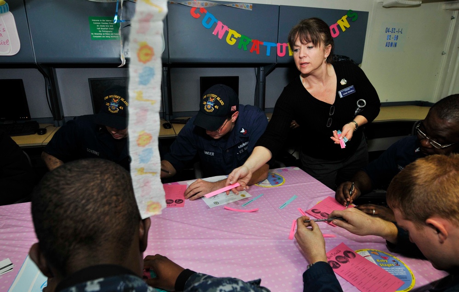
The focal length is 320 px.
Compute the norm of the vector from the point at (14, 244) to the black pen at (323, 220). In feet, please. 3.1
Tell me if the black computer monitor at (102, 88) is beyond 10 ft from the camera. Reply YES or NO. NO.
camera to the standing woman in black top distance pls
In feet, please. 4.7
